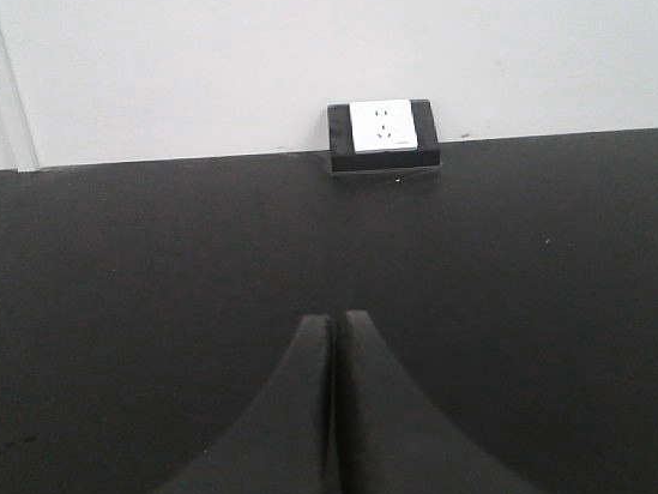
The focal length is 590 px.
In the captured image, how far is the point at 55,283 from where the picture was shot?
0.594 meters

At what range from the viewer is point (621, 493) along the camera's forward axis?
14.12 inches

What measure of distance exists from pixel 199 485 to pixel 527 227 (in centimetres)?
61.8

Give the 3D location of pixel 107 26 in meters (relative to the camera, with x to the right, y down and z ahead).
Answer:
(-0.296, -0.294, 0.778)

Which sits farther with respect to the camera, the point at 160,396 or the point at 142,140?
the point at 142,140

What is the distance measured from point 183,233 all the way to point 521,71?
0.522 m

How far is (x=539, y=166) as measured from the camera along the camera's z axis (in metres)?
0.777

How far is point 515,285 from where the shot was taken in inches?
21.42

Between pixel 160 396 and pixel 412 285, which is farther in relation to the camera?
pixel 412 285

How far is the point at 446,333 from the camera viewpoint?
0.491 m

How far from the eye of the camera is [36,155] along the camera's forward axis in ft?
2.835

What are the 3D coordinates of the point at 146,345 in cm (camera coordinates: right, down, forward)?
(-15.1, 8.2, 50.2)

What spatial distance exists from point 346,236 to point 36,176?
48.7 centimetres

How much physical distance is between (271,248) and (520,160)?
1.260 ft

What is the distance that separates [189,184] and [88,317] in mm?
291

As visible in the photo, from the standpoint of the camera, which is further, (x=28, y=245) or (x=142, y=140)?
(x=142, y=140)

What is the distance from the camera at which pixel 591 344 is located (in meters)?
0.471

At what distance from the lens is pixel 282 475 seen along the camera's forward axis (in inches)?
2.65

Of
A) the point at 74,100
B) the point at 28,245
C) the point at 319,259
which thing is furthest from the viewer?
the point at 74,100

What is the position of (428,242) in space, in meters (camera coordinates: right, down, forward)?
(0.104, -0.005, 0.621)

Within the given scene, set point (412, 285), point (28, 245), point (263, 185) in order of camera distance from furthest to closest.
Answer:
point (263, 185) → point (28, 245) → point (412, 285)

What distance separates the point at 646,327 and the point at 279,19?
1.884 ft

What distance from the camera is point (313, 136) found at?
2.846 feet
